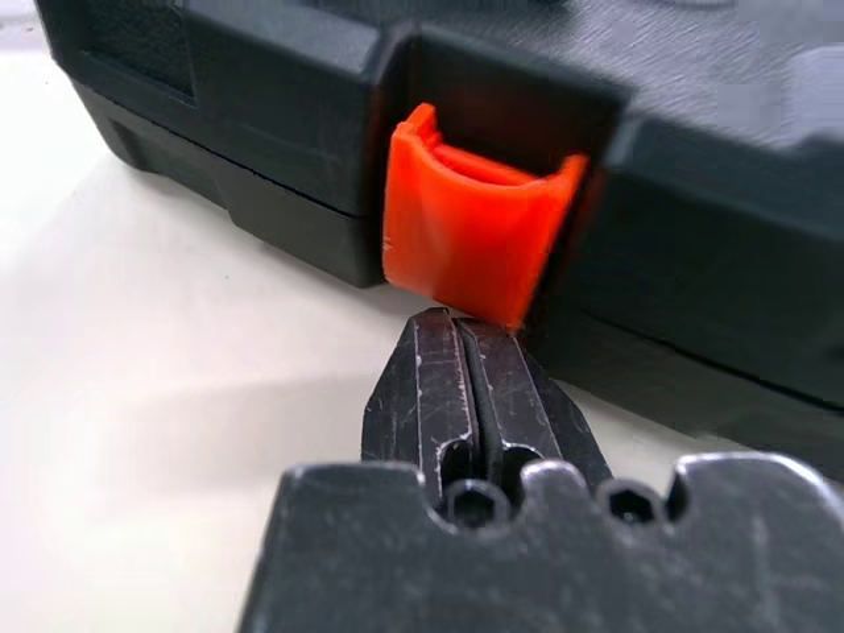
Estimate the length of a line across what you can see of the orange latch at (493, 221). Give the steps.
Actual size ~ 2.7 cm
Edge pixels: (386, 178), (552, 245)
Size in pixels = sqrt((552 - 386)**2 + (245 - 178)**2) = 179 px
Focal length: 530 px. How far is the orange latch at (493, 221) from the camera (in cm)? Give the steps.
Distance = focal length * actual size / size in pixels = 530 * 2.7 / 179 = 8.0 cm
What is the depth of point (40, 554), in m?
0.086
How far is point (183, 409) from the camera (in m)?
0.102
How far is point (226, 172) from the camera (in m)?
0.106
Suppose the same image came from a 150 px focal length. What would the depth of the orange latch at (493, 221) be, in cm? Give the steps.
Distance = focal length * actual size / size in pixels = 150 * 2.7 / 179 = 2.3 cm
